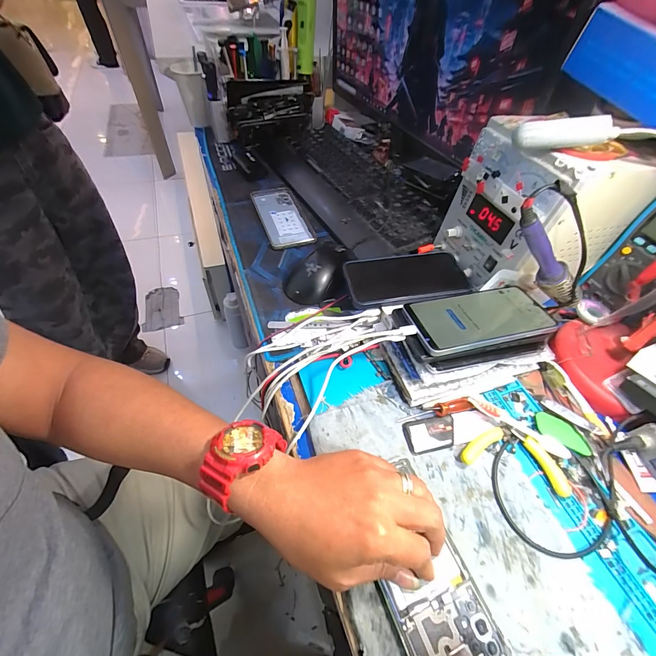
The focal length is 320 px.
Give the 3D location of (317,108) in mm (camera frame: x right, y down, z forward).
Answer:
(-25, -509, 748)

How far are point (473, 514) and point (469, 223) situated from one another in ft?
1.16

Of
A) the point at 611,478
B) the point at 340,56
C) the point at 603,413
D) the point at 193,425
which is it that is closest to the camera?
the point at 193,425

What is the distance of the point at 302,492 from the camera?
0.24 m

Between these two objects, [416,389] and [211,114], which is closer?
[416,389]

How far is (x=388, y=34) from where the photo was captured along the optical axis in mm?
627

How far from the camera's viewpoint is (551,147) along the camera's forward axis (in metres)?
0.32

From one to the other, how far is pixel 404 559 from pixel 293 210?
0.54 metres

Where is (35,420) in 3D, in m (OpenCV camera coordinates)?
(-0.263, 0.083, 0.290)

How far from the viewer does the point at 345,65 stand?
2.471 feet

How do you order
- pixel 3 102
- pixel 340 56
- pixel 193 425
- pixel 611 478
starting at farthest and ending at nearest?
1. pixel 340 56
2. pixel 3 102
3. pixel 611 478
4. pixel 193 425

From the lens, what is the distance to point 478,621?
24.6cm

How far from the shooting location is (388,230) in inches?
20.60

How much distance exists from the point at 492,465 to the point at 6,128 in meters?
0.98

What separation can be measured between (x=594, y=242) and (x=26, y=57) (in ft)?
3.65

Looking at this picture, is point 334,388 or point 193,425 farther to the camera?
point 334,388

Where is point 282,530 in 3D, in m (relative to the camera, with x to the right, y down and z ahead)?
(-0.033, 0.146, 0.232)

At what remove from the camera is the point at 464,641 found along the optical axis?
0.24 m

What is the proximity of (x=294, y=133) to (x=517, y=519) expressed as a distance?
77.4 centimetres

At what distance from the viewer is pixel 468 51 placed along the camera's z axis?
19.37 inches

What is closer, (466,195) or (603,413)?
(603,413)

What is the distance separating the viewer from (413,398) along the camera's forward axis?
1.163 feet

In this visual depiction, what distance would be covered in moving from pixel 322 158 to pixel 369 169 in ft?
0.34
